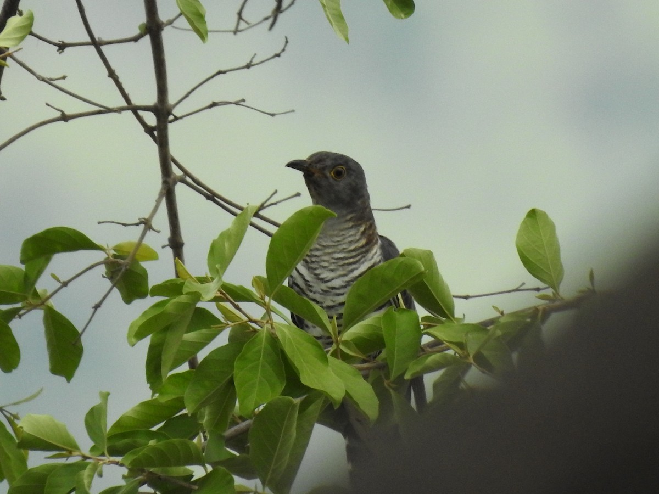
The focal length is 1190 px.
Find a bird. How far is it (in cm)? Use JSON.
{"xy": [339, 237], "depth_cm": 80.5}
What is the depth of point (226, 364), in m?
0.507
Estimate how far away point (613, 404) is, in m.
0.370
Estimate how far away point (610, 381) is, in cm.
37.0
